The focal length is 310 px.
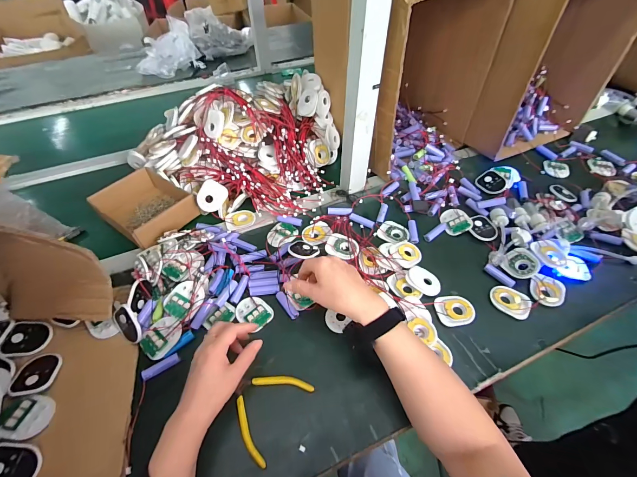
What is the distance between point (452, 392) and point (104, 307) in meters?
0.481

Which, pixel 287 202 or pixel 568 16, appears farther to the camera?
pixel 568 16

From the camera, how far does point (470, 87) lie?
678mm

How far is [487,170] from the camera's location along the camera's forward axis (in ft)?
2.184

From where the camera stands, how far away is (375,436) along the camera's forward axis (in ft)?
1.241

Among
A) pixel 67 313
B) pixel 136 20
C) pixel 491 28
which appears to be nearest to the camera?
pixel 67 313

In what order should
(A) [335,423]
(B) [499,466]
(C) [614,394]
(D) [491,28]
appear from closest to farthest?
(B) [499,466]
(A) [335,423]
(D) [491,28]
(C) [614,394]

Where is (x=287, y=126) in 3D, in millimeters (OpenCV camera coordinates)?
(-66, -243, 662)

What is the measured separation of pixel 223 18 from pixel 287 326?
2.167 metres

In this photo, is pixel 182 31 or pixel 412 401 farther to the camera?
pixel 182 31

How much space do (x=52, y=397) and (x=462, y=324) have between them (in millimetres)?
573

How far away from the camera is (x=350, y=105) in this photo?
0.518m

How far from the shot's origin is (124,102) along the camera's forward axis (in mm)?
962

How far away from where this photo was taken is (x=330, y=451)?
0.368 m

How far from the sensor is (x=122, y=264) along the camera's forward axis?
1.820 ft

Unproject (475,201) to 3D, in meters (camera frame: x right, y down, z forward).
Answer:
(0.318, -0.074, 0.620)

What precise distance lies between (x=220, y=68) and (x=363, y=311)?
94.8cm

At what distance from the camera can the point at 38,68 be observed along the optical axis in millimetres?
1097

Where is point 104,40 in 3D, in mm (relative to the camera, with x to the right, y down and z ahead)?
(-1331, -1233, 1907)

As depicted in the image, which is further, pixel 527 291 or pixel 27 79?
pixel 27 79

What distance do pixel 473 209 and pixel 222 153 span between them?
51.4cm

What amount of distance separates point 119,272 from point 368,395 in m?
0.465

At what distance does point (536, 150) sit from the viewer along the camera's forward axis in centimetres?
72.8
